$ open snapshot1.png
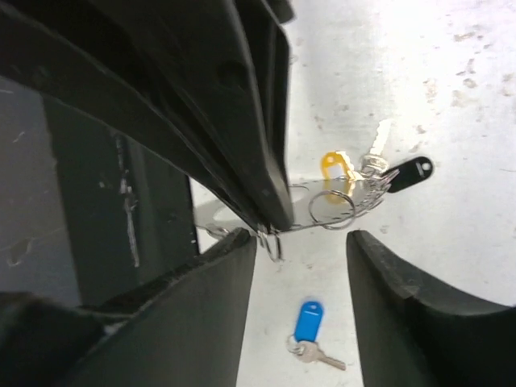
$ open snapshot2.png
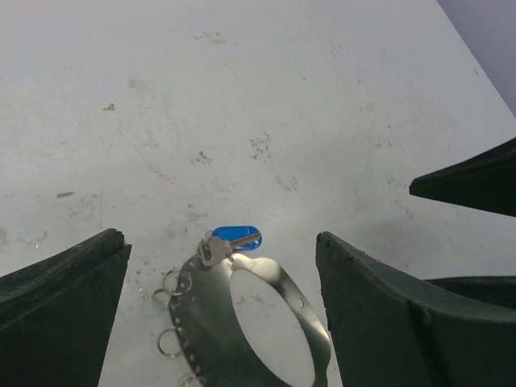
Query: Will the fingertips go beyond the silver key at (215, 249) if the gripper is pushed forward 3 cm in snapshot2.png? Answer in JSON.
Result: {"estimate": false}
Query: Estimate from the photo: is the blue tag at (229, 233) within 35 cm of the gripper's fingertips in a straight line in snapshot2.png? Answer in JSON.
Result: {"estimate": true}
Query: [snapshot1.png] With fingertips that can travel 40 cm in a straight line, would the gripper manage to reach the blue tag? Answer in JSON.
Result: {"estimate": true}
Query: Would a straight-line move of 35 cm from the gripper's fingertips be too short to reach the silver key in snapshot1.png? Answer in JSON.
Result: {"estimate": false}
